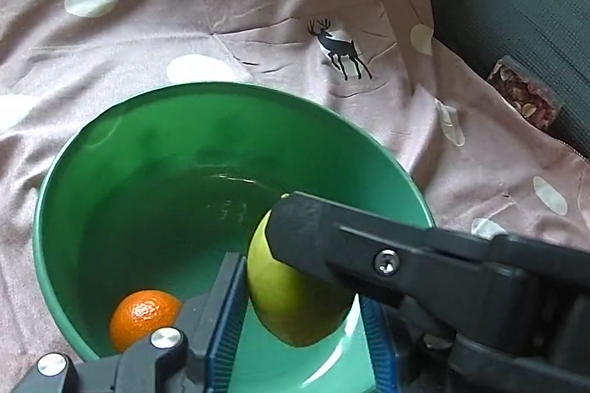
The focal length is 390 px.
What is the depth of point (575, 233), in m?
0.42
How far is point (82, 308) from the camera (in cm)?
16.0
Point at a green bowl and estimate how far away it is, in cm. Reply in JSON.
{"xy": [55, 197], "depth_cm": 15.6}
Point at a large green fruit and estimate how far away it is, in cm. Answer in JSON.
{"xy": [290, 311], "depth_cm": 10.1}
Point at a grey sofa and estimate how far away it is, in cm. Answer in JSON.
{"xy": [564, 6], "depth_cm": 53.8}
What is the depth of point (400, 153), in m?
0.39
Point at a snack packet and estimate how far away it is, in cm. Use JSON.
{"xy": [526, 89], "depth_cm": 50.6}
